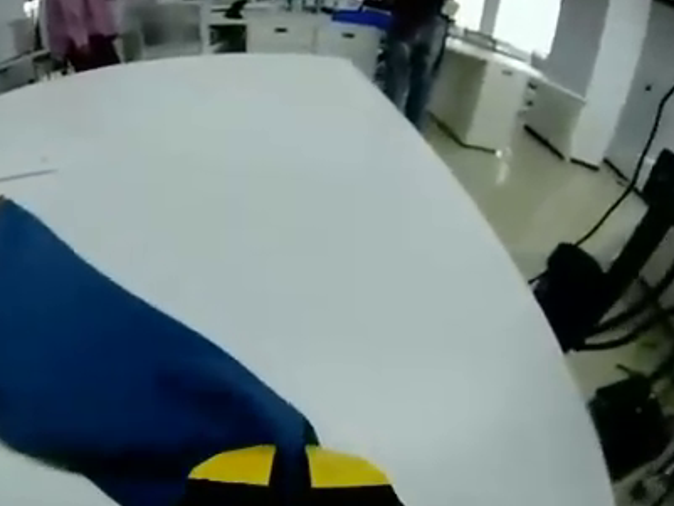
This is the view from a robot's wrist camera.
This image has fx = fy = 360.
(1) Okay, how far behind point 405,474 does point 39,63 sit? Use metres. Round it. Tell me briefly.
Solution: Around 1.58 metres deeper.
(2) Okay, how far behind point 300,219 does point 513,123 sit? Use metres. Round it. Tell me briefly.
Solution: Around 2.23 metres deeper.
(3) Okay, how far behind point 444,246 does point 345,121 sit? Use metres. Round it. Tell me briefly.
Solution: Around 0.16 metres deeper.
